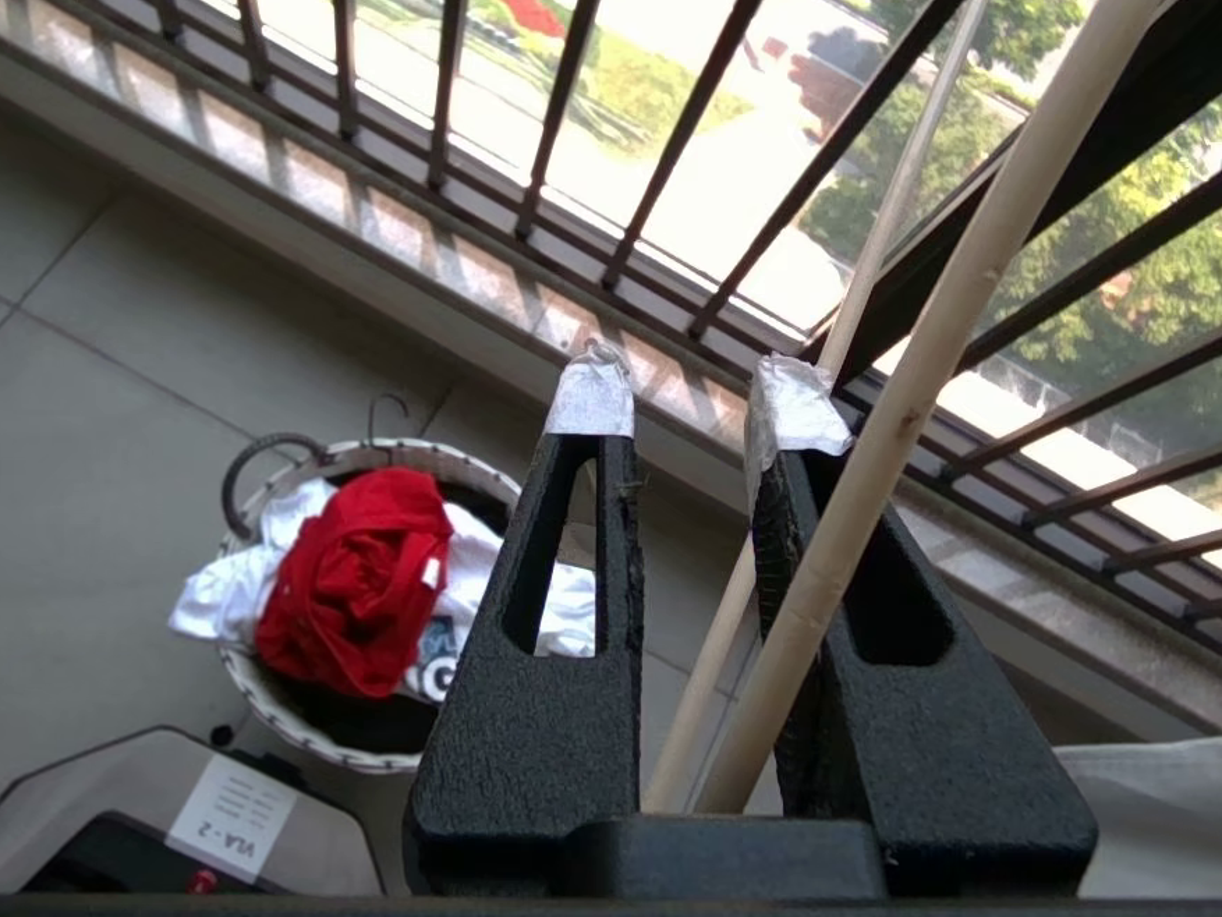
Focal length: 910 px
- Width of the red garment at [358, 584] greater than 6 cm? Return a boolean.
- true
